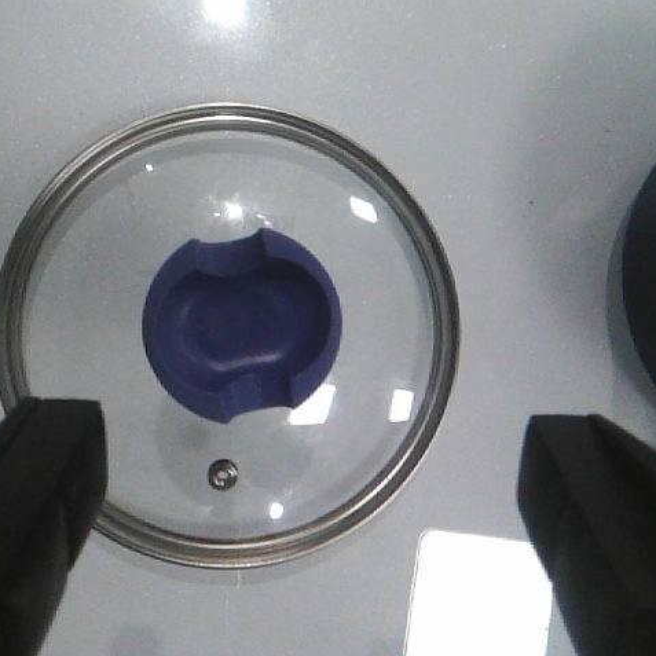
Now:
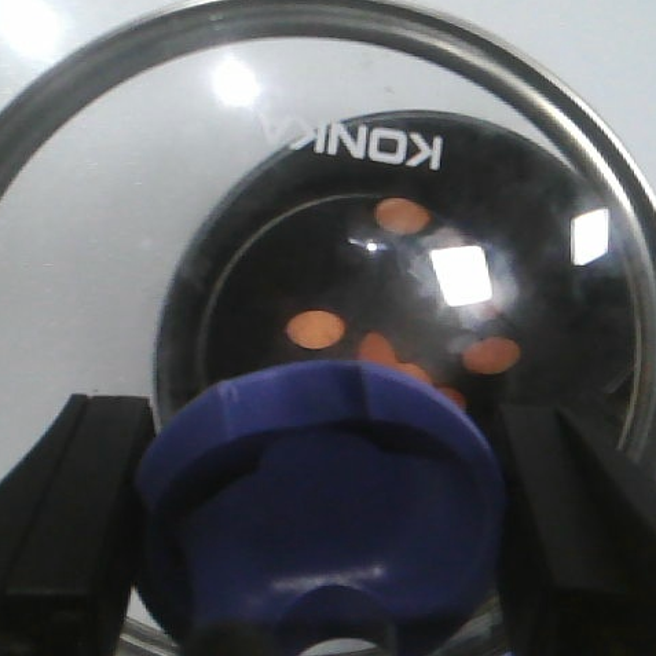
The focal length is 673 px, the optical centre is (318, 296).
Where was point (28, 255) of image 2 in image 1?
[509, 51]
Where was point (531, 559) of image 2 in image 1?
on the gripper
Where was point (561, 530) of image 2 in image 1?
on the gripper
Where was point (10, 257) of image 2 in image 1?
[493, 46]
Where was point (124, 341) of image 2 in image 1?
[562, 170]
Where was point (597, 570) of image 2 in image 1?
on the gripper
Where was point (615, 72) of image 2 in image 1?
out of view
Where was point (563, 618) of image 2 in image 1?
on the gripper
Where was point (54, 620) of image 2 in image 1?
on the gripper
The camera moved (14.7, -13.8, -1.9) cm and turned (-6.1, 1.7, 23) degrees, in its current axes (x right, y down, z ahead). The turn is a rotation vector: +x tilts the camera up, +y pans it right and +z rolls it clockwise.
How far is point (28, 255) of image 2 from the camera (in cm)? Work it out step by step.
Match in image 1: (509, 51)
Lens distortion: small
Without the rotation = (509, 51) rotated by (6.1, -1.7, -23) degrees = (367, -85)
Disparity in y = -85 - 255 = -340 px
Pixels from centre = -85 - 296 = -381 px
Depth = (focal length × move down - pixels from centre × move ahead) / disparity = (673 × (-13.8) - (-381) × (-1.9)) / (-340) = (-9287.4 - 723.9) / (-340) = -10011.3 / (-340) = 29.4 cm
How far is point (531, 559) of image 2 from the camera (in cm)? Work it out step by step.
Match in image 1: it moves with the camera, so can't triangulate
Estimated depth ≈ 8.5 cm
